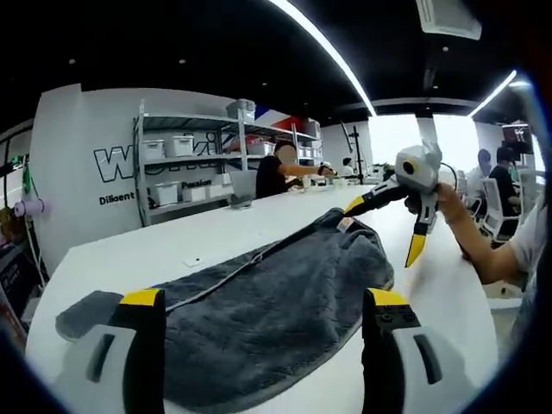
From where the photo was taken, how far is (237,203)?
1033 millimetres

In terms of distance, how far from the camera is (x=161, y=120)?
1764 millimetres

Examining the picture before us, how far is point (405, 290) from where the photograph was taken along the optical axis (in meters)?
0.19

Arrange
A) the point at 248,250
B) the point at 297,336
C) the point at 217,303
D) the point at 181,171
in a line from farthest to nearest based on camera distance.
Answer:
the point at 181,171 → the point at 248,250 → the point at 217,303 → the point at 297,336

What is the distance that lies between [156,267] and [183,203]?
1782mm

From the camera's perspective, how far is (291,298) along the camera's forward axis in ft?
0.75

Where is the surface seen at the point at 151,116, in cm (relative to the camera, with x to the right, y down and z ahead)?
(-134.3, -104.4, 154.5)

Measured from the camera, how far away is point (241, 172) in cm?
194.4

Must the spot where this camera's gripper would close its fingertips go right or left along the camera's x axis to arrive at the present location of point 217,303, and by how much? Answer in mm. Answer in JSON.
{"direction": "left", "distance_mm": 71}

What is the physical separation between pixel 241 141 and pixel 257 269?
2.52 m

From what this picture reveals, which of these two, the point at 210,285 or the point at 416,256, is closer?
the point at 416,256

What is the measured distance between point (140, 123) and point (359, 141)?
5.78 m

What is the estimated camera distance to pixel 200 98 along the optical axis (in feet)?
8.54

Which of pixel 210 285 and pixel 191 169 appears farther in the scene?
pixel 191 169

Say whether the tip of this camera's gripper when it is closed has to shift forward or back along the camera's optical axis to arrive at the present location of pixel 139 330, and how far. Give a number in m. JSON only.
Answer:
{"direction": "back", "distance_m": 0.073}

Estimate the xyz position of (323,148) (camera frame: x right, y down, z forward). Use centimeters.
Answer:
(174.5, -191.8, 549.4)

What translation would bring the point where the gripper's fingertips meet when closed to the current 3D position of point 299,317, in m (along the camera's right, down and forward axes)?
(0.038, 0.078, 0.060)

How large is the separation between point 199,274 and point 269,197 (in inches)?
42.76

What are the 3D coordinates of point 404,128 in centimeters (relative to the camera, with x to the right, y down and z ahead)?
(406.7, -240.8, 395.2)

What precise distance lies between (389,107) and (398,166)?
5.88 m

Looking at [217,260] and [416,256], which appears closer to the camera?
[416,256]

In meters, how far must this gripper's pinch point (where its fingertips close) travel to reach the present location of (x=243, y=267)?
0.21

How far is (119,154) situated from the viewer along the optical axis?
1710mm

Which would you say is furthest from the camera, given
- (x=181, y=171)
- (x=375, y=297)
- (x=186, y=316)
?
(x=181, y=171)

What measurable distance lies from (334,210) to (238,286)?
1.192 ft

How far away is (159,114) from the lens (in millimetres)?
1624

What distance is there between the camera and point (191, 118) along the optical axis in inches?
79.51
